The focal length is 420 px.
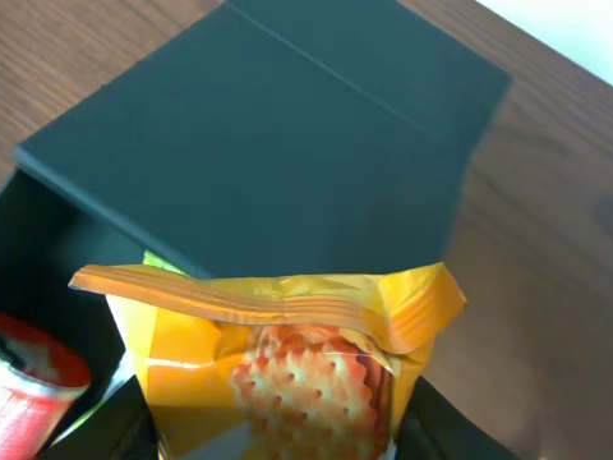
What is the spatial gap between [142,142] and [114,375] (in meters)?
0.14

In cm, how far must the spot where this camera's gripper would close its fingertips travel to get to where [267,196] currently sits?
12.4

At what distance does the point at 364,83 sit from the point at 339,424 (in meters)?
0.26

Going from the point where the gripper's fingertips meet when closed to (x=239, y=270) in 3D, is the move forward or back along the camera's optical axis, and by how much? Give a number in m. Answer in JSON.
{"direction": "forward", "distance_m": 0.085}

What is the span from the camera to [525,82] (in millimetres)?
317

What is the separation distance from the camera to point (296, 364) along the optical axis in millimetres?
68

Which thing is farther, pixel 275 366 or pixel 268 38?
pixel 268 38

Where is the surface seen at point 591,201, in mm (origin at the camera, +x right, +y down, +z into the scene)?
(201, -20, 311)

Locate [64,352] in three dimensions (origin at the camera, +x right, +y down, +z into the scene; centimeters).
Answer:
(-13.1, 6.6, 21.3)

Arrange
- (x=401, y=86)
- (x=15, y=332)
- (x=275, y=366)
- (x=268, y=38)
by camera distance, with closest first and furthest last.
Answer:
(x=275, y=366)
(x=15, y=332)
(x=268, y=38)
(x=401, y=86)

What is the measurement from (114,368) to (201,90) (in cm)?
16.7

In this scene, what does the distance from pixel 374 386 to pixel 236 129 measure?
0.587 ft

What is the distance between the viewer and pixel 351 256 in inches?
8.40

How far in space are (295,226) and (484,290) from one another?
0.15 metres

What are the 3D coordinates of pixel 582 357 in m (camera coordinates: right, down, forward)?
(0.183, 0.084, 0.292)

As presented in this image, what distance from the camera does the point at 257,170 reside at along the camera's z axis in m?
0.21

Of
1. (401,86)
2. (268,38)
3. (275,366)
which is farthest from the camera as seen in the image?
(401,86)

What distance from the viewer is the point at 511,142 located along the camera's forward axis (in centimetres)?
30.7

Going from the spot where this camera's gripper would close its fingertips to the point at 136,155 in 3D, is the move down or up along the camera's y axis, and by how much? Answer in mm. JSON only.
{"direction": "up", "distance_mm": 69}

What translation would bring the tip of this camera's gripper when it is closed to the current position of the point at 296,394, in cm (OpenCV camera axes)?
(0.7, -0.7, -2.6)

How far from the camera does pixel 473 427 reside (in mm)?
66

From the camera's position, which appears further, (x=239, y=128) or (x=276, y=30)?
(x=276, y=30)

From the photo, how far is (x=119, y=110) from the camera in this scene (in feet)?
0.64

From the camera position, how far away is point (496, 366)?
0.28 metres

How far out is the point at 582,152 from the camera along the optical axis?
0.32 m

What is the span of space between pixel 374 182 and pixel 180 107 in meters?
0.12

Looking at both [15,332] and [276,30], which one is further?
[276,30]
